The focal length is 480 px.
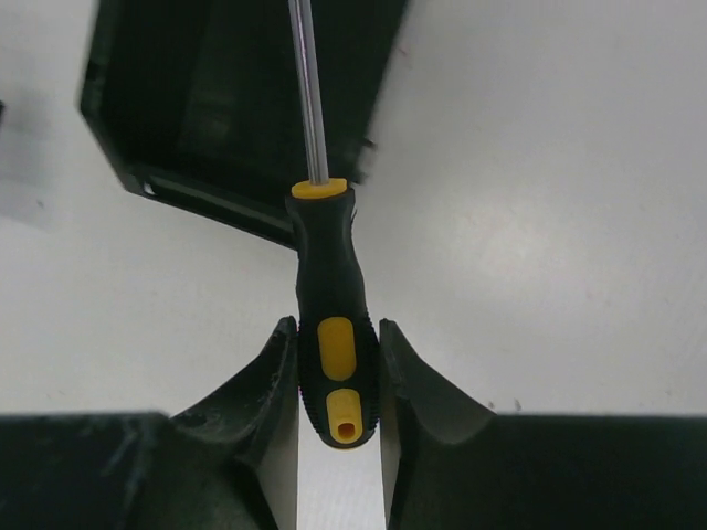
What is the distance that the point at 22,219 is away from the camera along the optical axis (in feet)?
0.991

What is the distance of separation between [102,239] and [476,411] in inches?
11.23

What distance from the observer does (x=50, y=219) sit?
0.984ft

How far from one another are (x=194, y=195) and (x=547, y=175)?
0.186 meters

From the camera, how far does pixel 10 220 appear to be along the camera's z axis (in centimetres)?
30.3

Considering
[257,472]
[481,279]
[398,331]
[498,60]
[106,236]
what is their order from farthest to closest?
[106,236]
[481,279]
[498,60]
[398,331]
[257,472]

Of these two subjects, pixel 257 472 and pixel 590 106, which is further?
pixel 590 106

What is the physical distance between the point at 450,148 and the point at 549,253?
0.081 m

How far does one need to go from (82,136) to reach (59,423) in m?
0.306

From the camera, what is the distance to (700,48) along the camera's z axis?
23.9cm

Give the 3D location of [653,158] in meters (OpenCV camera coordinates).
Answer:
(0.158, -0.056, 0.252)

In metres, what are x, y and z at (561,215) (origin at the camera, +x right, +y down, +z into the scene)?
(0.115, -0.027, 0.263)

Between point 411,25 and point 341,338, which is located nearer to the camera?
point 341,338

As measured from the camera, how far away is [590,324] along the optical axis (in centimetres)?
27.5

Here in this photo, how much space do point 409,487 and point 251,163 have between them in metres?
0.229

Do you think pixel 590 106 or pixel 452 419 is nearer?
pixel 452 419

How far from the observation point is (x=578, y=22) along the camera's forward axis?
0.242 meters

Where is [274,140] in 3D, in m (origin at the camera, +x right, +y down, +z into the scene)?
(-0.045, -0.070, 0.269)

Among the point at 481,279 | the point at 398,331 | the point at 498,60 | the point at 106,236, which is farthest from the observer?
the point at 106,236

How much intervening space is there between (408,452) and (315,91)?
9.0cm

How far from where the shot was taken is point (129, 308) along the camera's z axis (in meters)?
0.302

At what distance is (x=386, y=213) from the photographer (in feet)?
0.896

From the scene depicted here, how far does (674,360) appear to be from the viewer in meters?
0.275
